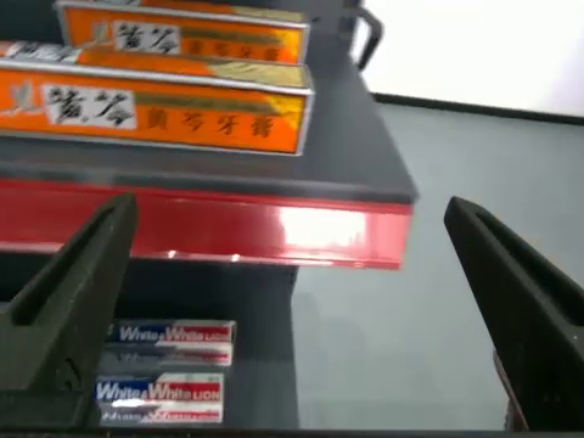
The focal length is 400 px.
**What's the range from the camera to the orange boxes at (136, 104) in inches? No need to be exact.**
About 9 inches

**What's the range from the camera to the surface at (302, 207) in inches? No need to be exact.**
About 10 inches

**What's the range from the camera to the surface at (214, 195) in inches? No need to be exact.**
About 9 inches

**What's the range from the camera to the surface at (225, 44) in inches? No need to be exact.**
About 13 inches

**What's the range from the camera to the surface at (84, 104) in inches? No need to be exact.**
About 9 inches

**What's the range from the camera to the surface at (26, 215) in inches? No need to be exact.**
About 9 inches

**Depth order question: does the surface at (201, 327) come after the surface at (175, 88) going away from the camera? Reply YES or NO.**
YES

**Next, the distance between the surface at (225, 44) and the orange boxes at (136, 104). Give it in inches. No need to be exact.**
About 5 inches

